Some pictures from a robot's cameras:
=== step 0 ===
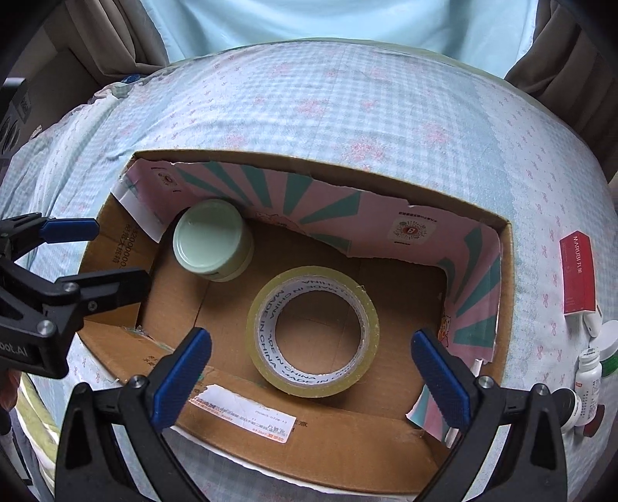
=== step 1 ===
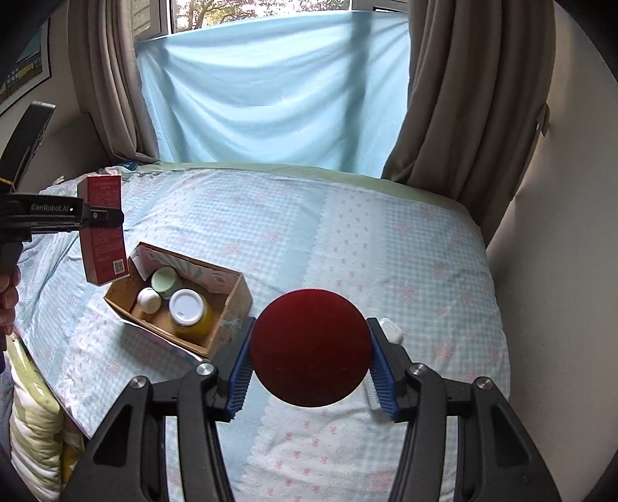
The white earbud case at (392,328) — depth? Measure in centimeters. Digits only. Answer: 43.2
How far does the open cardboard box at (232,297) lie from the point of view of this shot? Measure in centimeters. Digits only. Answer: 39.1
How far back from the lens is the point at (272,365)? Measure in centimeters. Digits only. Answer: 8.5
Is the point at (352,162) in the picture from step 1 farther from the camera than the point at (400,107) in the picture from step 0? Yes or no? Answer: Yes
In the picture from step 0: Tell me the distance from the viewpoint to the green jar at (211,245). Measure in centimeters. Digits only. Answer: 18.4
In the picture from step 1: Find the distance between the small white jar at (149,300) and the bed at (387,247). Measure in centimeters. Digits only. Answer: 57.7
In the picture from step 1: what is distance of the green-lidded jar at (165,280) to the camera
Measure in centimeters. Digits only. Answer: 47.3
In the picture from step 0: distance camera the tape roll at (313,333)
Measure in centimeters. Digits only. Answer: 19.0
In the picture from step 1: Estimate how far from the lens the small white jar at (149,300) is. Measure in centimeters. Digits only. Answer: 43.4
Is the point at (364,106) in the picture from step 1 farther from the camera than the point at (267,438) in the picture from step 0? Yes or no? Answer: Yes
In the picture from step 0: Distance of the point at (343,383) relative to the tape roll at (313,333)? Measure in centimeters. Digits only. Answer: 5.6
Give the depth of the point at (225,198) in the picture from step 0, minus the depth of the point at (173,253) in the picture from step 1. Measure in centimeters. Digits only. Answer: -25.7
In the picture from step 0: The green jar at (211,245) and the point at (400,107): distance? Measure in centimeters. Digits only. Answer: 30.0
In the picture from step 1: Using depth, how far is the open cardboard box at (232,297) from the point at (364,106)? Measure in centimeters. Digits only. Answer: 82.8
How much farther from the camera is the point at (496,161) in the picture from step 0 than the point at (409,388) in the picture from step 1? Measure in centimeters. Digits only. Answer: 15.4
